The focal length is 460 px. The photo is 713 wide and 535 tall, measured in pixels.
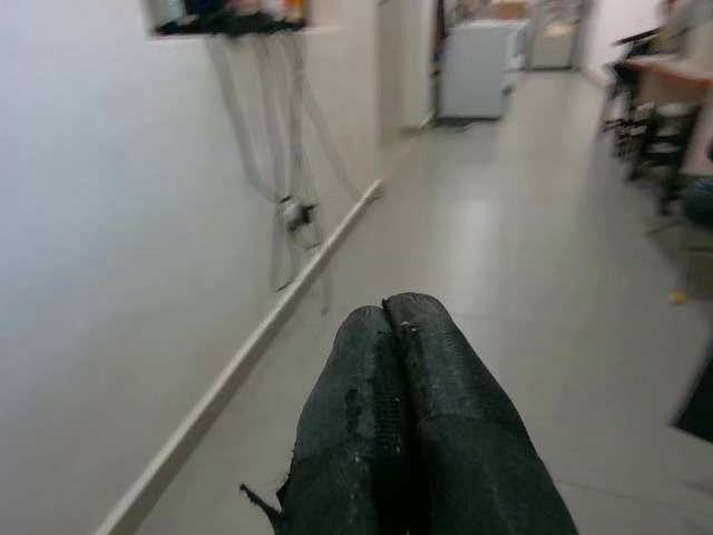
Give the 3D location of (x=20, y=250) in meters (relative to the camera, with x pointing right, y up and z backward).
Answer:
(-0.463, 0.020, -0.616)

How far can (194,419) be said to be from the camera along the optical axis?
1.031 m

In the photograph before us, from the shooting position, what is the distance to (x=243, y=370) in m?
1.210

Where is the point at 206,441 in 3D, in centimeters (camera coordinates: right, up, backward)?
(-35.4, -40.8, -104.3)

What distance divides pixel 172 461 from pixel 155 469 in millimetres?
44

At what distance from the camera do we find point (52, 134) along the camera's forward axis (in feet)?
2.102

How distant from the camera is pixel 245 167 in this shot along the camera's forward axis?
1132 mm

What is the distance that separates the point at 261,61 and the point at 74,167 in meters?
0.613

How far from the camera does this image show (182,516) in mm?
895

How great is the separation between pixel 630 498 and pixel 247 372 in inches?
36.20

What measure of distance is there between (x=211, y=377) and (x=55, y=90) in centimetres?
69.6

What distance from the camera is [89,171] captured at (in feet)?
2.316

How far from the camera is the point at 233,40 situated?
1011 millimetres

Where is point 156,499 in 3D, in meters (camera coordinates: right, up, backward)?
(-0.417, -0.481, -0.923)

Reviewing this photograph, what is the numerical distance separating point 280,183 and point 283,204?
0.213ft

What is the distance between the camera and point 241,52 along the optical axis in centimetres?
104.8

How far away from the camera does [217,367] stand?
1.119 meters
